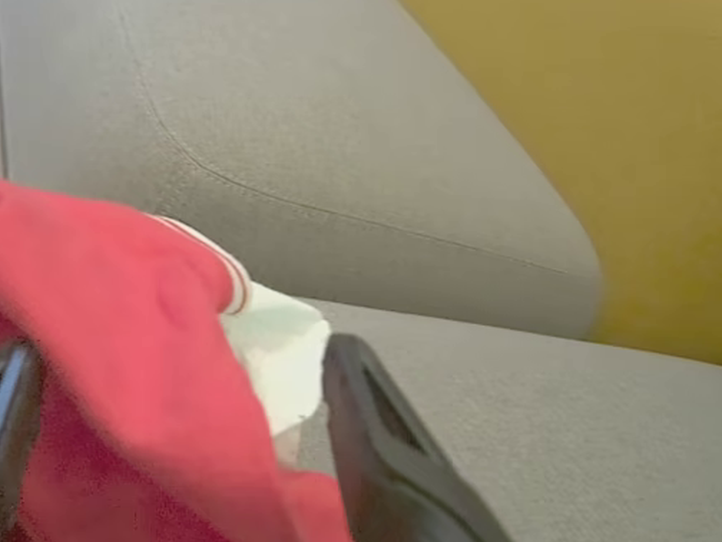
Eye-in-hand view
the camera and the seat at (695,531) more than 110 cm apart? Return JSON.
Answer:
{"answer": false}
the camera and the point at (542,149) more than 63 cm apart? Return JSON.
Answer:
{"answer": true}
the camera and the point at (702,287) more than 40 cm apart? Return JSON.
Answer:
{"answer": true}
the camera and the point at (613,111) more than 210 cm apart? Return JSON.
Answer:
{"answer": false}
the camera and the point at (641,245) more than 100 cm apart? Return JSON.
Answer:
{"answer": false}
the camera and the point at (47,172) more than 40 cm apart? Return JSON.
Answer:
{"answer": true}
